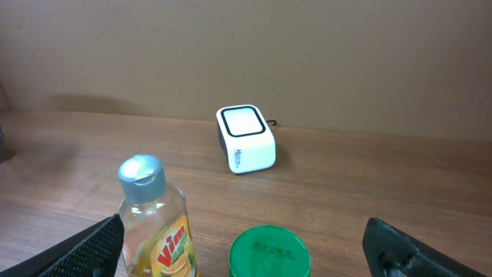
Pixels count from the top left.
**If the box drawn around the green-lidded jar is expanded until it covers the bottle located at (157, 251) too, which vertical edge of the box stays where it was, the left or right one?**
Right.

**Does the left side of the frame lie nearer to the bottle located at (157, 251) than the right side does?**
Yes.

